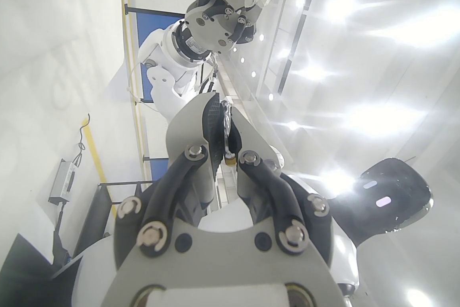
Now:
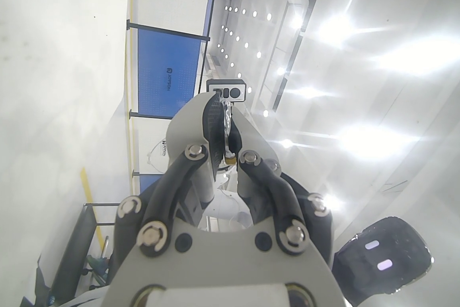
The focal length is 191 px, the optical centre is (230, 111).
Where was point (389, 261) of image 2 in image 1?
[388, 198]
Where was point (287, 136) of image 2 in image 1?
[293, 119]
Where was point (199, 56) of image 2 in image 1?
hidden
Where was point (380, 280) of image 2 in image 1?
[379, 218]
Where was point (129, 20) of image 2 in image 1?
[126, 5]
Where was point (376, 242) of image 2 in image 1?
[375, 182]
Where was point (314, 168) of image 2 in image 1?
[321, 148]
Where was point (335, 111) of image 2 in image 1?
[341, 90]
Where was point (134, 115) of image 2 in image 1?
[140, 101]
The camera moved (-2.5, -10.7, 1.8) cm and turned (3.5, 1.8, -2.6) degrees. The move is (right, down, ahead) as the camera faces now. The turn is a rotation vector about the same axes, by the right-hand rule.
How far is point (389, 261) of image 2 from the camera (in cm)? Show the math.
Match in image 1: (388, 198)
Lens distortion: too large to triangulate
Depth by eye ~ 43.2 cm
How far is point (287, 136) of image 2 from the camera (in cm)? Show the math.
Match in image 1: (293, 119)
Lens distortion: small
Corrected for the turn = (293, 119) rotated by (-3.5, -1.8, 2.6) degrees = (286, 133)
Parallax in y = 133 - 136 = -3 px, too small to triangulate
Depth by eye ~ 543.3 cm
